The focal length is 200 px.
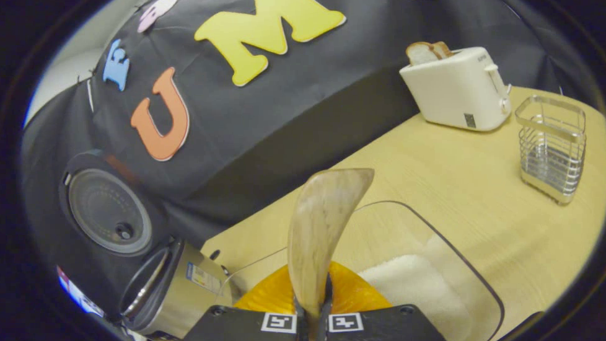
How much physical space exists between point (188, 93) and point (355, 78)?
495 millimetres

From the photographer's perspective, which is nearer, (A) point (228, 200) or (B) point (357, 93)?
(B) point (357, 93)

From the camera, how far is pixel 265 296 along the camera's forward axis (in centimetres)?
8.6

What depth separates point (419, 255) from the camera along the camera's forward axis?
0.184 metres

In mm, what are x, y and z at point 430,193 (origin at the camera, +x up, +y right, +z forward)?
(-35, 188, 257)

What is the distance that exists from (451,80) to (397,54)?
0.689 feet

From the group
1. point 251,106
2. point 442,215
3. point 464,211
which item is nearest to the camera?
point 464,211

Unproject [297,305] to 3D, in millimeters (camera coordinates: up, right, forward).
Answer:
(-74, -3, 78)

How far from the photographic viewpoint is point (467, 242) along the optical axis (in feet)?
0.501

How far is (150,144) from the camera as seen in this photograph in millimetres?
617

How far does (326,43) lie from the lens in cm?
41.8

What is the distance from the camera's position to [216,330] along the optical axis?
4.9cm

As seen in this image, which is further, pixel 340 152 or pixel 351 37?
pixel 340 152

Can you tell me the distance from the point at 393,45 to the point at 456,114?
0.257 meters

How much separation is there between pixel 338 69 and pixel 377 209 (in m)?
0.388

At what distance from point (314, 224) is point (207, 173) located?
0.641 m

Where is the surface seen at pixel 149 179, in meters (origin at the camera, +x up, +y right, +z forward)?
(-0.025, -0.650, 0.682)

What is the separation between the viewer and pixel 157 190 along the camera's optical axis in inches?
27.69

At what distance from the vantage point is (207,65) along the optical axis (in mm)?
483

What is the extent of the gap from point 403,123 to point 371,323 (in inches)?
23.51

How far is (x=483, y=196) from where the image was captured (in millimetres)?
184

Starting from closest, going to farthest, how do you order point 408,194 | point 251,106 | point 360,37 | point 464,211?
1. point 464,211
2. point 408,194
3. point 360,37
4. point 251,106

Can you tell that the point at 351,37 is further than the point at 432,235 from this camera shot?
Yes
